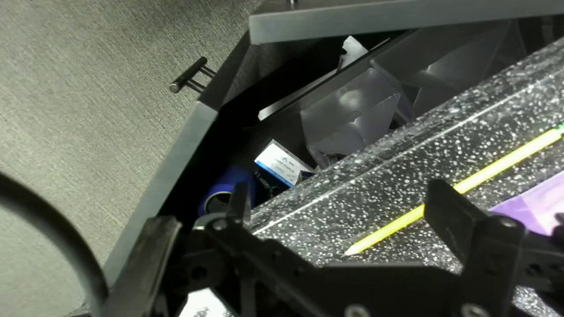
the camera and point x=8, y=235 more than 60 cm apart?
yes
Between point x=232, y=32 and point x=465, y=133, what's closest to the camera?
point x=465, y=133
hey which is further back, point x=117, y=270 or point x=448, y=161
point x=117, y=270
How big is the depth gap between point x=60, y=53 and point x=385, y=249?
72.3 cm
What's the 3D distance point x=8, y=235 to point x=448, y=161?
163.6 cm
